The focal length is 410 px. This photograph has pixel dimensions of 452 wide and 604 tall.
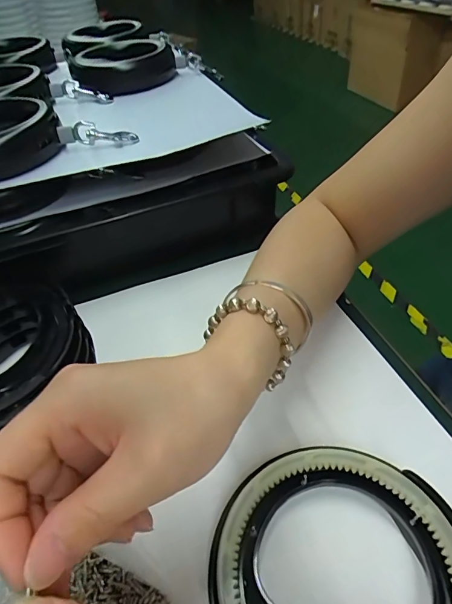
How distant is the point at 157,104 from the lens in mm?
530

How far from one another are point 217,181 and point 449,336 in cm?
112.9

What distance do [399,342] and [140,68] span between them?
3.679ft

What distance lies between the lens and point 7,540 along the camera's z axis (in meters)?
0.130

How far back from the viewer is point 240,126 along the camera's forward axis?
2.264 ft

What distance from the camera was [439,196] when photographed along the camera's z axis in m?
0.282

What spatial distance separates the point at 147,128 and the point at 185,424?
50.6 cm

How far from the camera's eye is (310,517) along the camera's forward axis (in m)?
0.243

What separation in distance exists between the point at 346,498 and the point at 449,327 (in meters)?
1.190

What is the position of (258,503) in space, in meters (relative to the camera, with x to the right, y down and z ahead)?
(0.019, 0.115, 0.234)

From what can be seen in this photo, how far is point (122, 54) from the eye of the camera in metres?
0.563

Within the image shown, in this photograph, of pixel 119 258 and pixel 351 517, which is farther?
pixel 119 258

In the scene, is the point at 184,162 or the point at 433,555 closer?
the point at 433,555

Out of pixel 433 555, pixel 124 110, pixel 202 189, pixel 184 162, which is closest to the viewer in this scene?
pixel 433 555

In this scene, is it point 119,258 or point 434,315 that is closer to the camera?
point 119,258

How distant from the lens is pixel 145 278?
40.4 centimetres

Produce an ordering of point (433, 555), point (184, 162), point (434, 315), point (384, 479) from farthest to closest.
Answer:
point (434, 315) > point (184, 162) > point (384, 479) > point (433, 555)

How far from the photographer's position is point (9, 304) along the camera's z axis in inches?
12.81

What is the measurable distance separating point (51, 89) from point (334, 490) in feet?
1.674

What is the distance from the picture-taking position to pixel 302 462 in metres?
0.245

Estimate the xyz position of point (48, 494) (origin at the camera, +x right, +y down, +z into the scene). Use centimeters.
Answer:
(-7.0, 7.6, 16.1)

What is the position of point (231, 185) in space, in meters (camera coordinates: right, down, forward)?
(0.005, -0.111, 0.391)

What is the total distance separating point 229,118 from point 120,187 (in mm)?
346
